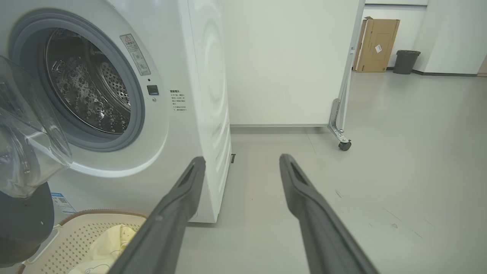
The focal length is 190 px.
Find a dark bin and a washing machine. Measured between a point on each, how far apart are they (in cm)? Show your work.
Dark bin: at (406, 55), depth ≈ 247.4 cm
Washing machine: at (122, 57), depth ≈ 36.9 cm
Offset across the image ≈ 261.2 cm
Depth offset = 247.4 - 36.9 = 210.5 cm
Total distance = √(offset across the image² + depth offset²) = √(261.2² + 210.5²) = 335.5 cm
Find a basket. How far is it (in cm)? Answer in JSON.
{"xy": [80, 228], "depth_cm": 51.3}
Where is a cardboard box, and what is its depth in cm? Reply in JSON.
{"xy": [379, 29], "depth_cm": 236.9}
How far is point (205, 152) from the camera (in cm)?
46.9
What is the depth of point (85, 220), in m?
0.51
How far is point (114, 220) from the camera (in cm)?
51.9
